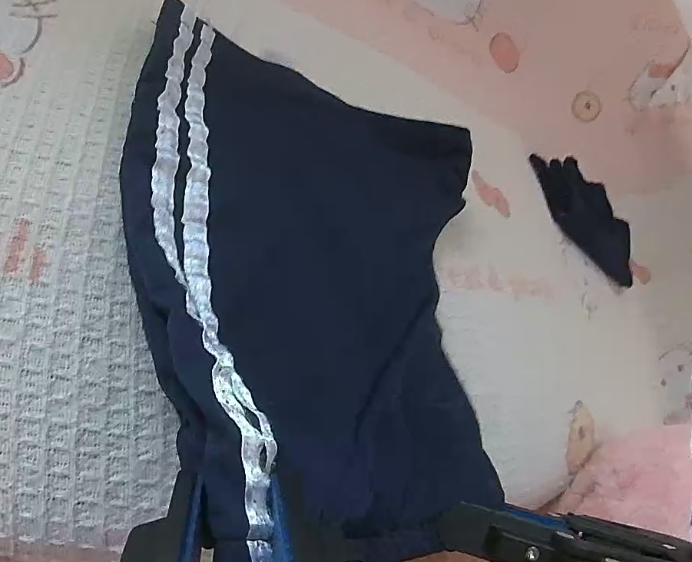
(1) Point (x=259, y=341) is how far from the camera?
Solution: 0.152 m from the camera.
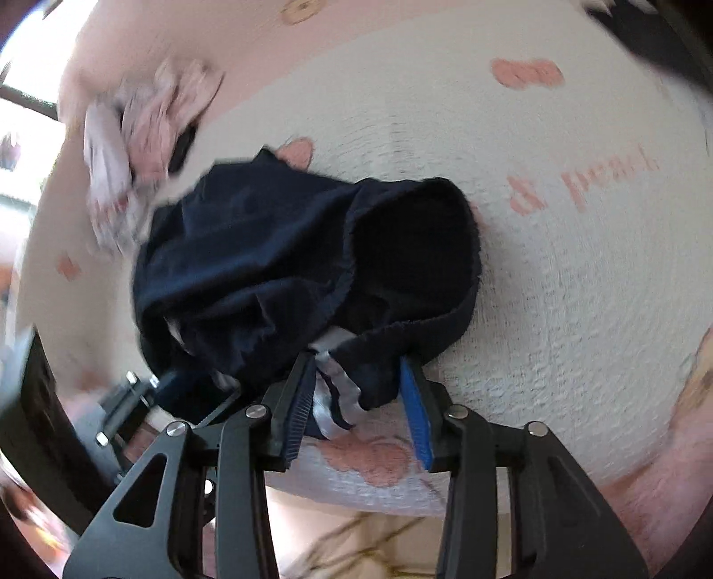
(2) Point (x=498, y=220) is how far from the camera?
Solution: 0.117 m from the camera.
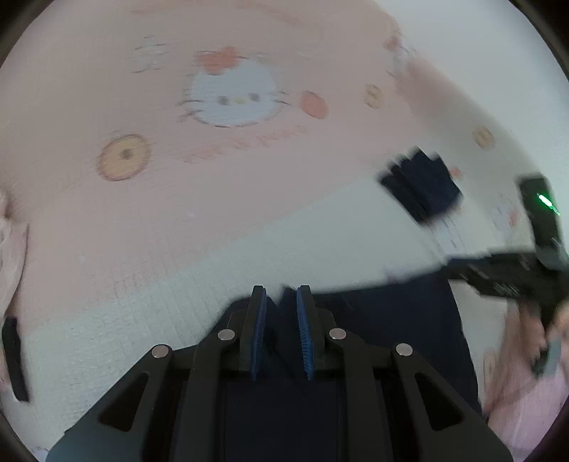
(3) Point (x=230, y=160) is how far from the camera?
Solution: 0.270 m from the camera.
